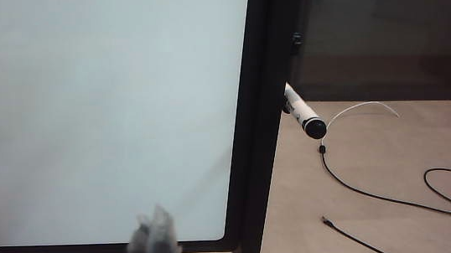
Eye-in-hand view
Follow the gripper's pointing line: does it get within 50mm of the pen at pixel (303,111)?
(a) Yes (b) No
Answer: b
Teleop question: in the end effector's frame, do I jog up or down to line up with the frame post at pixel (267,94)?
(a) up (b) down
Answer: b
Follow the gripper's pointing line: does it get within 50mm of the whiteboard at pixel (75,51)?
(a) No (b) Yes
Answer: a
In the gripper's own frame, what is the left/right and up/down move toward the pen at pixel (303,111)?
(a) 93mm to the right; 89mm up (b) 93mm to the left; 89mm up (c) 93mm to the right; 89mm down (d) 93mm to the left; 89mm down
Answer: c
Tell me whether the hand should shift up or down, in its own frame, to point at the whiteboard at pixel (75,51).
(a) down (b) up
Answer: a
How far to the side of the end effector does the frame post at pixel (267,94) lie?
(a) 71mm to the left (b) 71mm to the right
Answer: b
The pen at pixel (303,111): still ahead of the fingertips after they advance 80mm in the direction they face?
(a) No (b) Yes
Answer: b
